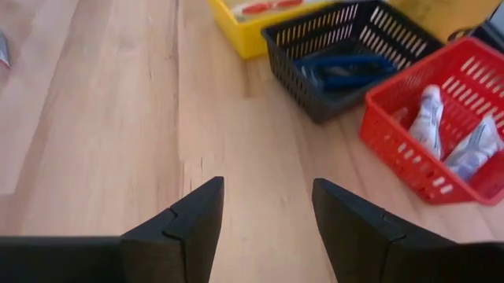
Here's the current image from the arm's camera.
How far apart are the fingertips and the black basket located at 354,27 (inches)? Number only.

11.3

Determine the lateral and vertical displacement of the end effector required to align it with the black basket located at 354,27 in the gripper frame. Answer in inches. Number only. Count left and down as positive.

(-4.7, -3.1)

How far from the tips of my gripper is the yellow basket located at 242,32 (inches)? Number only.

8.1

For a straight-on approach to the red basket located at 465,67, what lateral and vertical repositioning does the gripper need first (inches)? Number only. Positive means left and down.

(-8.4, -1.5)

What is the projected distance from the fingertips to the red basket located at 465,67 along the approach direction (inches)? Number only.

7.0

